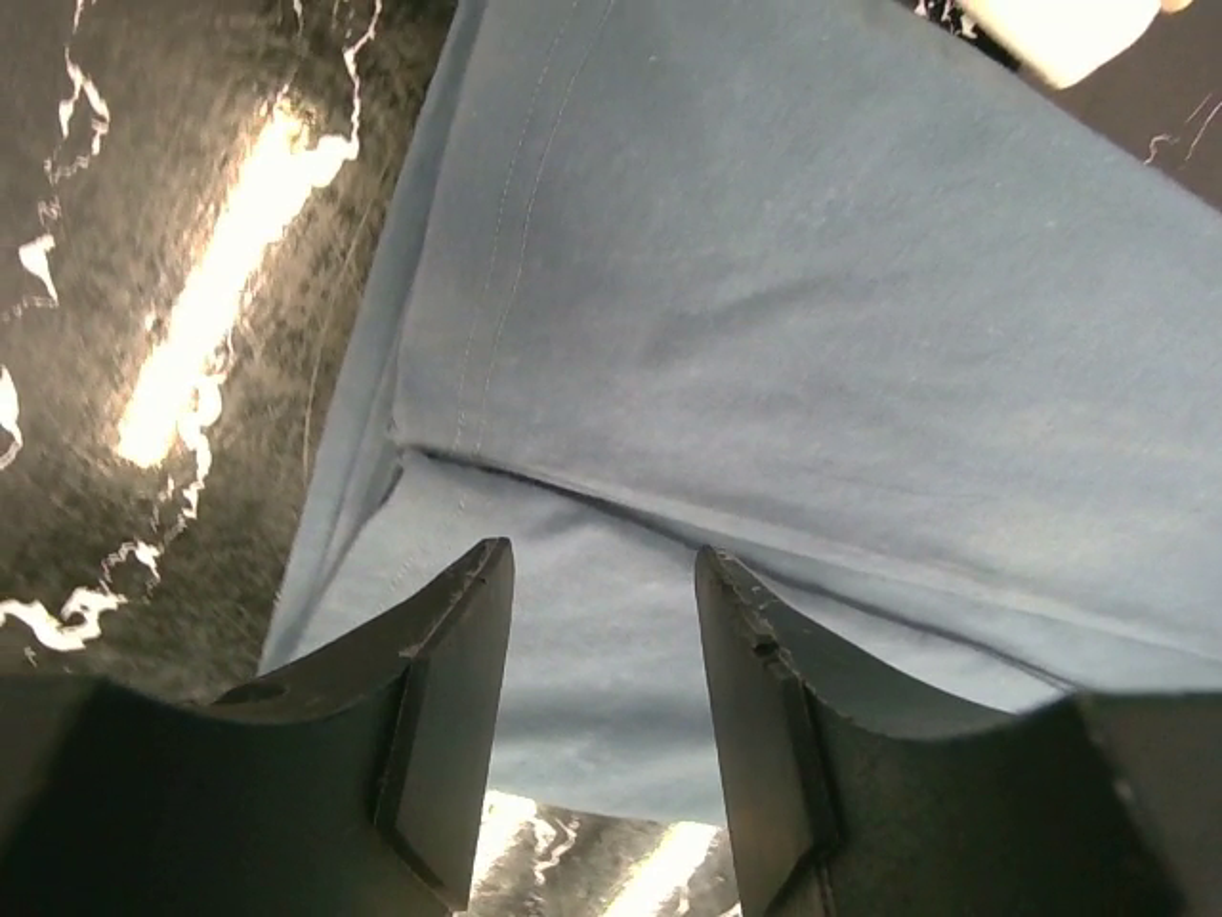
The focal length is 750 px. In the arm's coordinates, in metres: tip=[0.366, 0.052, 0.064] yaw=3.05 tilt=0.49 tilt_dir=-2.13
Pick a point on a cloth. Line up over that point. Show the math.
Cloth: at (760, 277)
Going straight down, the gripper lands at: (559, 456)
Error right in the picture ≈ 0.052 m
Error up in the picture ≈ 0.045 m
Picture right, in the arm's axes = (cos(yaw), sin(yaw)) = (cos(3.05), sin(3.05)) = (-0.996, 0.091)
Picture up, in the arm's axes = (-sin(yaw), cos(yaw)) = (-0.091, -0.996)
Move = error right × picture right + error up × picture up = 0.052 × (-0.996, 0.091) + 0.045 × (-0.091, -0.996) = (-0.056, -0.040) m
New position = tip + move = (0.366, 0.052) + (-0.056, -0.040) = (0.310, 0.012) m
Distance to move = √((-0.056)² + (-0.040)²) = 0.069 m
Lined up before the move (within 0.02 m)? 0.069 ≥ 0.02, so no
